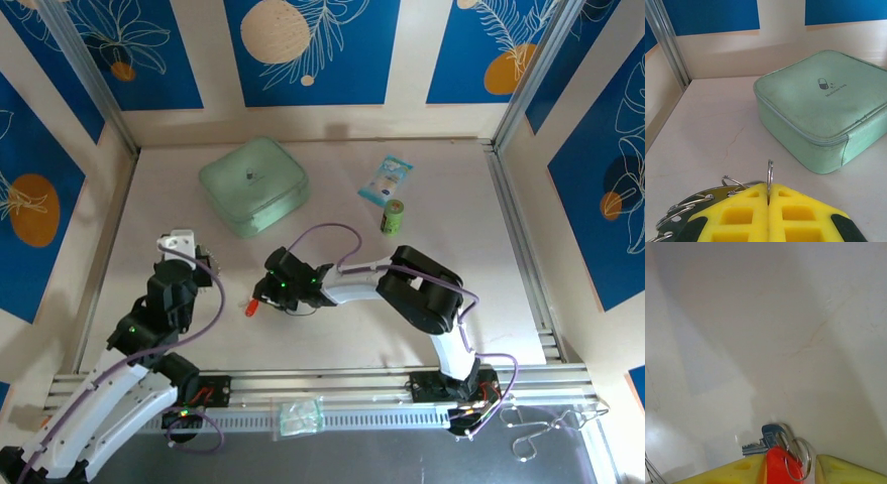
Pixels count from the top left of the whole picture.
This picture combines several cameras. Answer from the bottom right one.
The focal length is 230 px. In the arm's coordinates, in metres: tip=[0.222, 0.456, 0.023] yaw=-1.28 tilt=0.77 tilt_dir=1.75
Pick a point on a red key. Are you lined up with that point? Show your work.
Red key: at (779, 483)
Spot straight below the gripper: (804, 456)
Gap right in the picture ≈ -0.010 m
Gap up in the picture ≈ -0.018 m
Picture right, in the arm's axes = (cos(yaw), sin(yaw)) = (cos(-1.28), sin(-1.28)) = (0.287, -0.958)
Picture up, in the arm's axes = (-sin(yaw), cos(yaw)) = (0.958, 0.287)
Move = gap right × picture right + gap up × picture up = -0.010 × (0.287, -0.958) + (-0.018) × (0.958, 0.287) = (-0.020, 0.004) m
Goal = tip + move = (0.222, 0.456) + (-0.020, 0.004) = (0.202, 0.460) m
Length of the move = √((-0.020)² + 0.004²) = 0.02040 m
Lined up (within 0.02 m)? 0.02040 ≥ 0.02, so no
